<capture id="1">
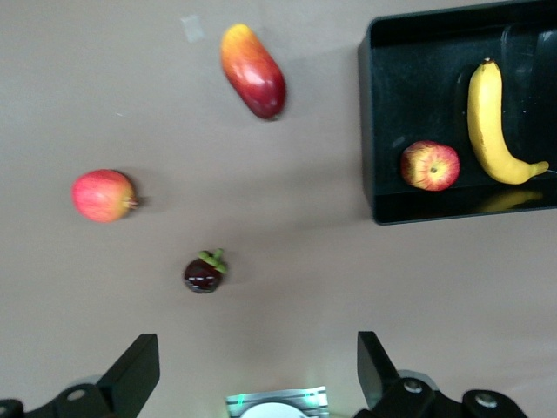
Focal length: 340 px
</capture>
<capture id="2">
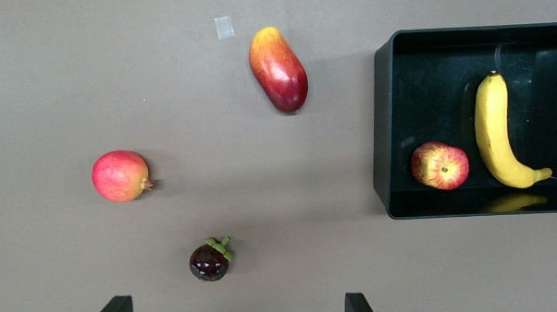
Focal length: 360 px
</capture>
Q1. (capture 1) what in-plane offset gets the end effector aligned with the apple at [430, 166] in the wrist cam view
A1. 8 inches to the right, then 4 inches up

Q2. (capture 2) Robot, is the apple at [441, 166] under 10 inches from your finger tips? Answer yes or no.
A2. no

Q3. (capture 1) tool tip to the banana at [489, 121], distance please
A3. about 18 inches

